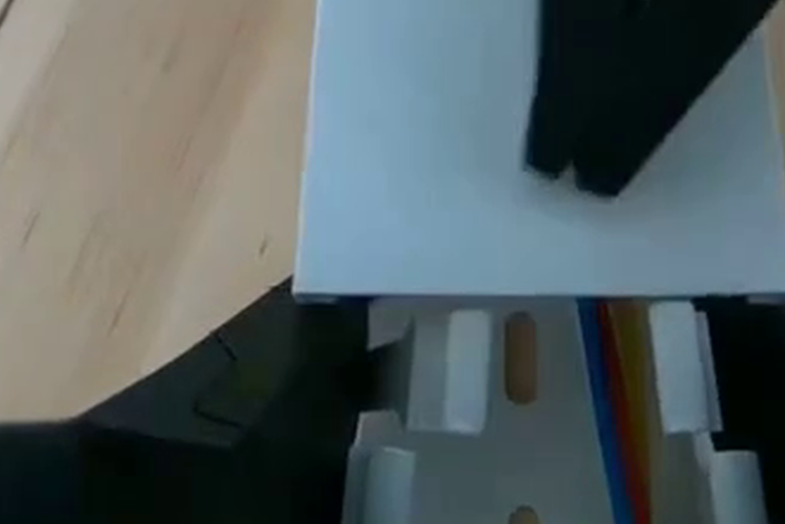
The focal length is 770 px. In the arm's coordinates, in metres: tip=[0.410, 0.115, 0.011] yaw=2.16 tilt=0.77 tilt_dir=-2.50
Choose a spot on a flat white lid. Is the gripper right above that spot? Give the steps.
Flat white lid: pixel (484, 72)
Spot straight below the gripper: (537, 285)
Offset right in the image ≈ -0.006 m
Offset up in the image ≈ 0.017 m
Image right, in the arm's axes = (cos(yaw), sin(yaw)) = (cos(2.16), sin(2.16)) = (-0.556, 0.831)
Image up, in the arm's axes = (-sin(yaw), cos(yaw)) = (-0.831, -0.556)
Move = offset right · image right + offset up · image up = -0.006 · (-0.556, 0.831) + 0.017 · (-0.831, -0.556) = (-0.011, -0.014) m
New position = tip + move = (0.410, 0.115) + (-0.011, -0.014) = (0.399, 0.101) m
Distance to move = √((-0.011)² + (-0.014)²) = 0.018 m
Lined up (within 0.02 m)? 0.018 < 0.02, so yes
